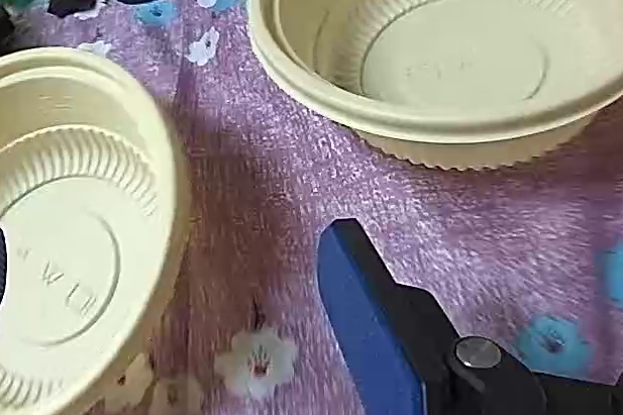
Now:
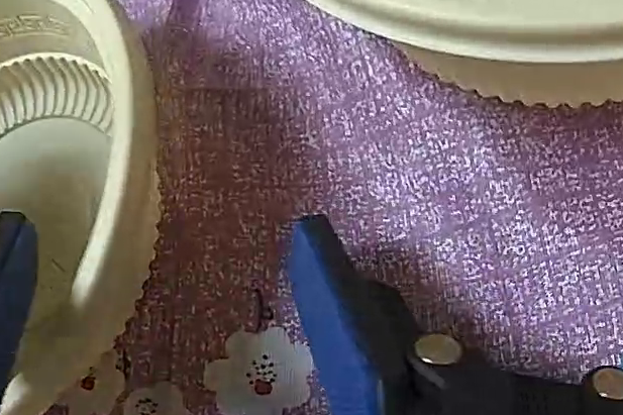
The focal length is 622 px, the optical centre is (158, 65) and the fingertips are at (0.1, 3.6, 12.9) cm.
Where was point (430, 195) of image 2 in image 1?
[376, 232]
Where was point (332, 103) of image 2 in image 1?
[303, 168]
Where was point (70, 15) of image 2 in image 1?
[107, 98]
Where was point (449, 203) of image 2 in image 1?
[389, 237]
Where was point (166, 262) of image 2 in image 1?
[181, 285]
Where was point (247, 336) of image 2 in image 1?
[247, 335]
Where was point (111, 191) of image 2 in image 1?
[136, 234]
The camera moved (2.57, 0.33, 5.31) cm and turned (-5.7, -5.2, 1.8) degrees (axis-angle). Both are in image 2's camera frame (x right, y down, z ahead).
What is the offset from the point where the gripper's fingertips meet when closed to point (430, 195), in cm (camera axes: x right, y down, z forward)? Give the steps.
In image 1: (376, 232)
Lens distortion: too large to triangulate
Depth: about 12.6 cm
Right of the camera: about 6.0 cm
Down from the camera: about 2.9 cm
Offset = (right, down, depth) - fingertips = (6.0, 2.9, 12.6) - (0.1, 3.6, 12.9) = (5.9, -0.7, -0.3) cm
Between the fingers? no
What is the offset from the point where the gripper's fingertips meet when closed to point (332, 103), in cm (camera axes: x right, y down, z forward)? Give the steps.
In image 1: (303, 168)
Lens distortion: small
With the camera's turn undone = (303, 168) rotated by (5.7, 5.2, -1.8) degrees = (364, 102)
Parallax in x = 364 - 332 = 32 px
Pixels from centre = 364 - 158 = 206 px
Depth = (focal length * move right - pixels from centre * move ahead) / parallax = (622 * 2.57 - 206 * 5.31) / 32 = (1598.54 - 1093.86) / 32 = 504.68 / 32 = 15.8 cm
Right of the camera: about 4.6 cm
Down from the camera: about 1.0 cm
Offset = (right, down, depth) - fingertips = (4.6, 1.0, 15.8) - (0.1, 3.6, 12.9) = (4.5, -2.6, 2.9) cm
Between the fingers? no
